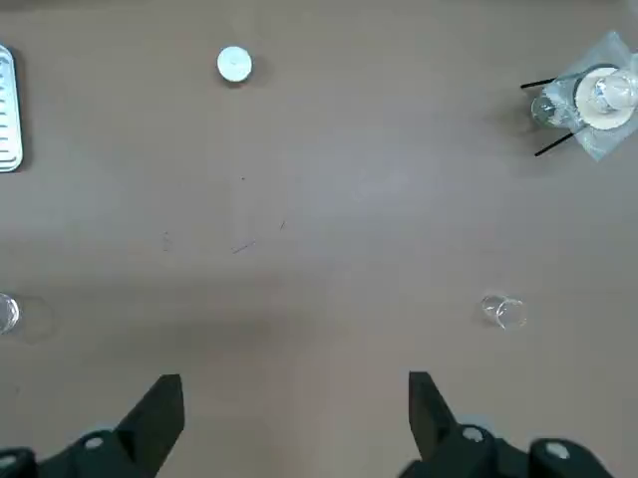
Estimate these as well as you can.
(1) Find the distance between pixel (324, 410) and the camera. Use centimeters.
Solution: 66.5 cm
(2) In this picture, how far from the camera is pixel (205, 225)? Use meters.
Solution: 0.639 m
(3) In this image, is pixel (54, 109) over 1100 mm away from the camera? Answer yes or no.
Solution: no
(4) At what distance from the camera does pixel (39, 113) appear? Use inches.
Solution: 24.3 in
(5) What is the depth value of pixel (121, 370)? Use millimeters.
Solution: 648 mm
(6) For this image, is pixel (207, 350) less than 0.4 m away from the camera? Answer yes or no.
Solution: no
